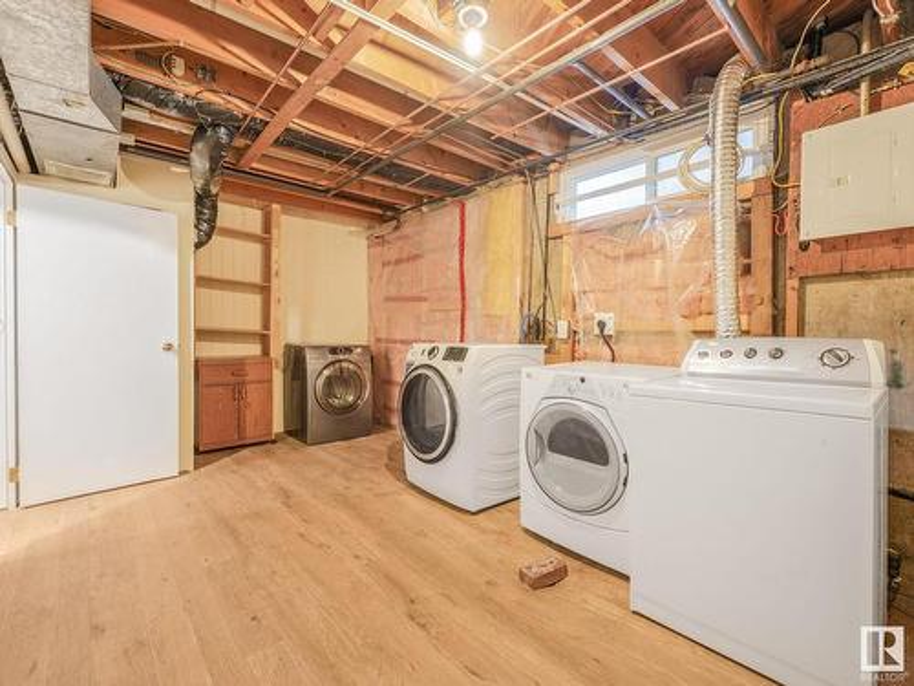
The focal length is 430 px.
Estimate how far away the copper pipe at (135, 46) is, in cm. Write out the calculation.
Opposite edges: (98, 48), (181, 43)
Physical span ~ 36.4 cm
Span in the image = sqrt((181 - 98)**2 + (48 - 43)**2) = 83 px
Depth = focal length * physical span / span in the image = 430 * 36.4 / 83 = 188.6 cm
